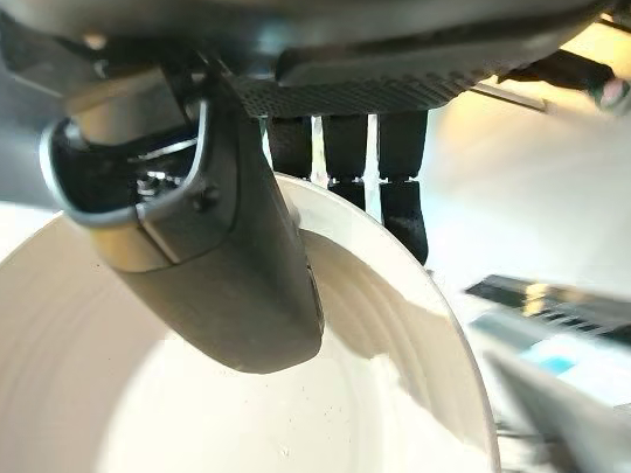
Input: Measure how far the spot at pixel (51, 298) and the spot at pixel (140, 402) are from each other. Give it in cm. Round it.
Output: They're about 5 centimetres apart.
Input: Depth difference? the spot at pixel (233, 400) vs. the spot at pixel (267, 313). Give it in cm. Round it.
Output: My estimate is 6 centimetres.
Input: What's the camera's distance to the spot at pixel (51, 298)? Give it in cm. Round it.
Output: I'd say 12 centimetres.
